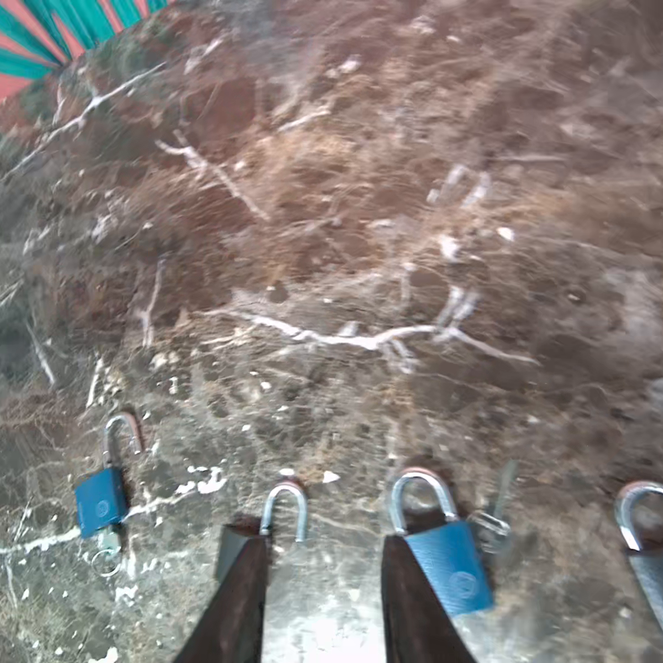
Q1. Does moving the blue metal padlock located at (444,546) a short way to the left in the image take it farther from the steel shackle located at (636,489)?
A: yes B: no
A1. A

Q2. If the blue metal padlock were shoved sideways into the steel shackle, which side of the blue metal padlock would take the hit, left or right, as the camera sees it?
A: left B: right
A2. B

